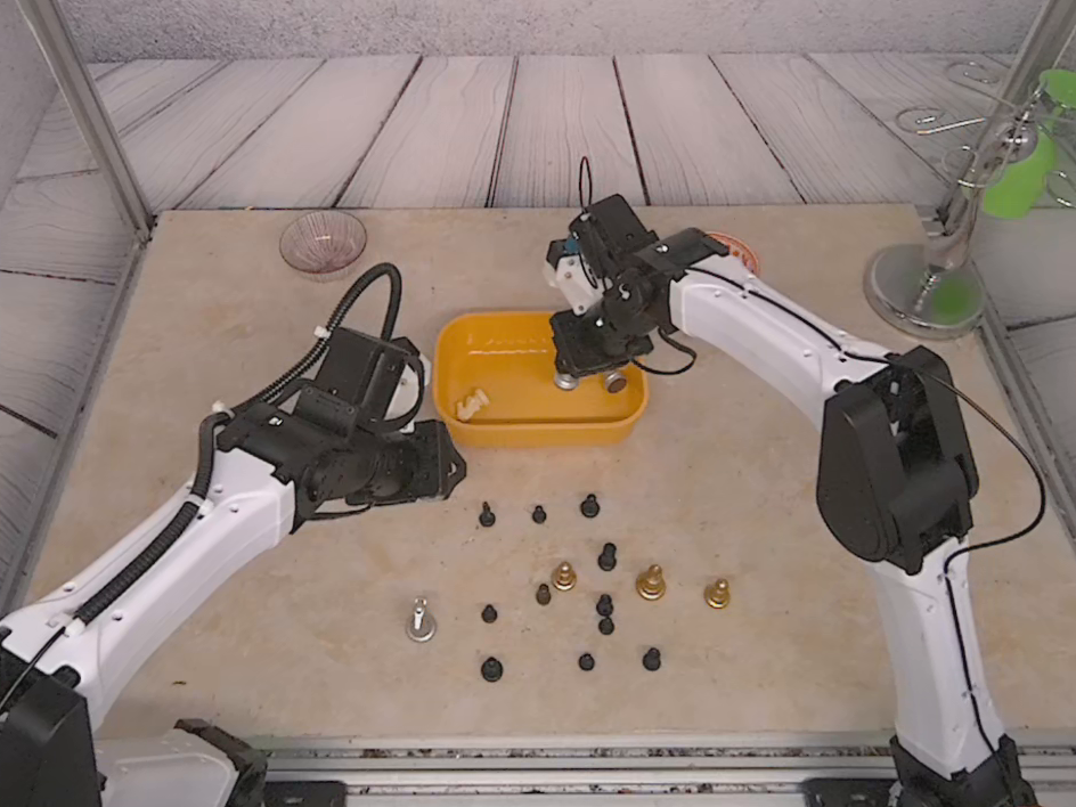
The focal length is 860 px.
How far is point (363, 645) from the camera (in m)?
0.85
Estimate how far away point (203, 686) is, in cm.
83.3
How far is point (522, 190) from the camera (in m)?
1.24
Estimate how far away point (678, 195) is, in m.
1.26
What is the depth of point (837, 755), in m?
0.81
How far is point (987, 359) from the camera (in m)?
1.09
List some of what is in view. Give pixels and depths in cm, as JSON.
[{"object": "small clear glass bowl", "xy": [322, 244], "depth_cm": 118.3}, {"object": "green cup on stand", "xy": [1010, 194], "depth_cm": 101.4}]
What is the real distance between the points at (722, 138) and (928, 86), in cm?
26.5
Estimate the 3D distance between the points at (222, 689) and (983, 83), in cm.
103.0
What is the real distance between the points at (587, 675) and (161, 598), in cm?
49.3
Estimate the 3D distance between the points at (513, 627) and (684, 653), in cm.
17.0
